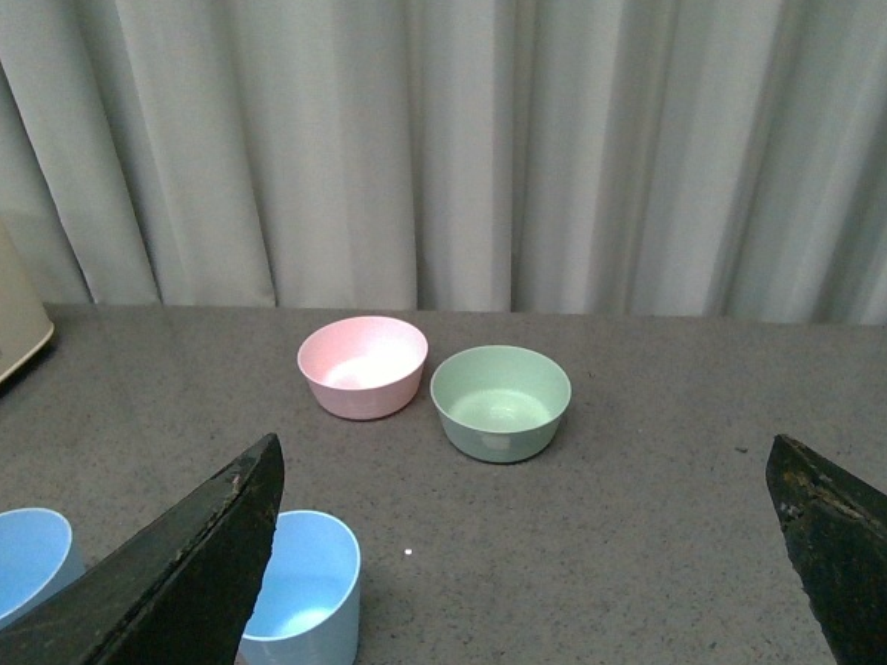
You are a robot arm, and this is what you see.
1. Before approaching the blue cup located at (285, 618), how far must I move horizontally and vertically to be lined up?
Move 121 millimeters left and 274 millimeters down to align with the blue cup located at (285, 618).
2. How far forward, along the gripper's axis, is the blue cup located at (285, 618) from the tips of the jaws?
145 millimeters more.
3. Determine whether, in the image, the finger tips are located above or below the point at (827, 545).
The finger tips appear above the point at (827, 545) in the image.
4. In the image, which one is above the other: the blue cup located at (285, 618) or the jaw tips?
The jaw tips appear above the blue cup located at (285, 618) in the image.
